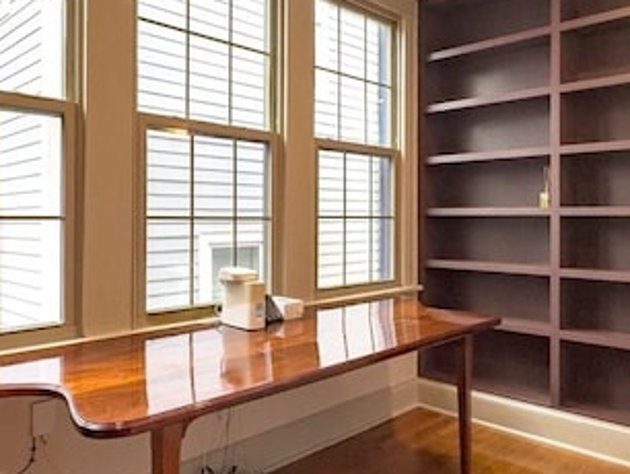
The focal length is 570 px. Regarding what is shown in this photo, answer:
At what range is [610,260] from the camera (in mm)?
3327

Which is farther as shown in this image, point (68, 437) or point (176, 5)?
point (176, 5)

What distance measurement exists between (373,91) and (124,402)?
2.74 meters

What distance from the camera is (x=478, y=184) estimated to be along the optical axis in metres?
3.82

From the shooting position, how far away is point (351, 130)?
11.2 ft

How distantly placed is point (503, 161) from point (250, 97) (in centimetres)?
176

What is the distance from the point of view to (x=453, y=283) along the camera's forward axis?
12.9 ft

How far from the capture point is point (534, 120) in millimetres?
3547

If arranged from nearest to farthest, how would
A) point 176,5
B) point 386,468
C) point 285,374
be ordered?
point 285,374
point 176,5
point 386,468

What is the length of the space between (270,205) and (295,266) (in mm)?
350

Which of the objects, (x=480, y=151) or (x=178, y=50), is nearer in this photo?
(x=178, y=50)

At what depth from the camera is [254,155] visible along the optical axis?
2767mm

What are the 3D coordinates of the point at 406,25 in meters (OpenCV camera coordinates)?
(0.55, -1.35, 3.65)

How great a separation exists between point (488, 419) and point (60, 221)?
105 inches

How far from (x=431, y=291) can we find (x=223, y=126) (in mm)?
1971

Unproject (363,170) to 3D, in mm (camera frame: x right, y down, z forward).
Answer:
(271, -416, 3517)

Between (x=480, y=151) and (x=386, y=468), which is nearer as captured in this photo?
(x=386, y=468)

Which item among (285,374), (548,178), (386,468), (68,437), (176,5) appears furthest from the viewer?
(548,178)

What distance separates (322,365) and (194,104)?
1.34 meters

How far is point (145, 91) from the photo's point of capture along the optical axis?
225cm

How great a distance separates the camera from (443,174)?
3930 mm

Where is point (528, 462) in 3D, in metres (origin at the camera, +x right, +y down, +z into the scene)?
(1.03, 1.11, 3.00)

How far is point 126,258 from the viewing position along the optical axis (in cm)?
213
